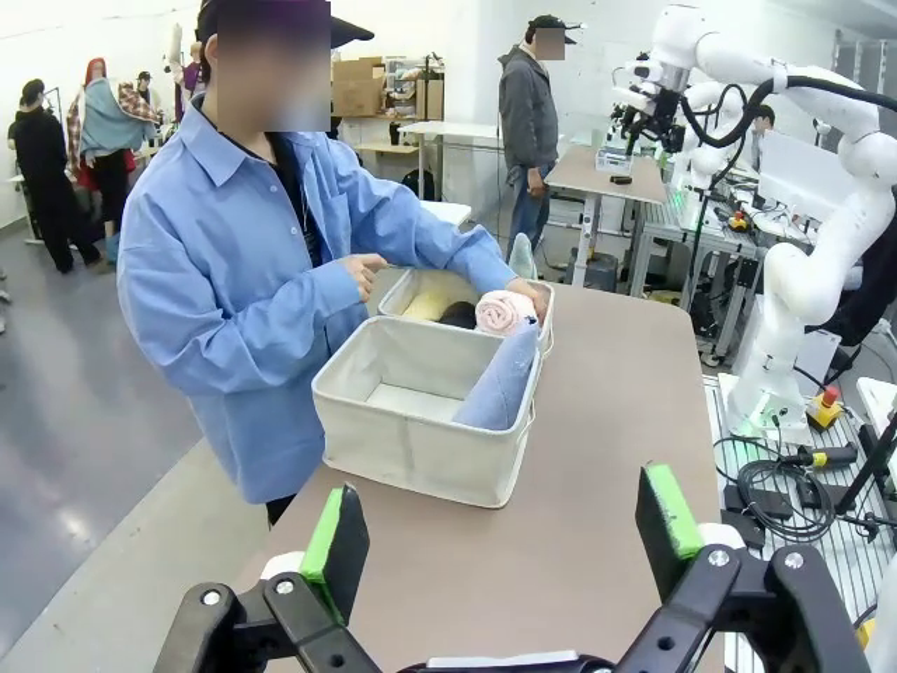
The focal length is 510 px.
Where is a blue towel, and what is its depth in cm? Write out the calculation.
Location: (491, 407)
Endpoints: (488, 367), (525, 390)
Apparent span = sqrt((525 - 488)**2 + (390 - 367)**2) = 44 px
Physical span ~ 6.1 cm
Depth = focal length * physical span / apparent span = 510 * 6.1 / 44 = 70.7 cm
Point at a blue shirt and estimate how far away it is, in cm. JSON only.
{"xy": [229, 309], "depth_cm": 67.3}
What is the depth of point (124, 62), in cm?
393.5
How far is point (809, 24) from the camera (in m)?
3.026
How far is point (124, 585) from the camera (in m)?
1.324
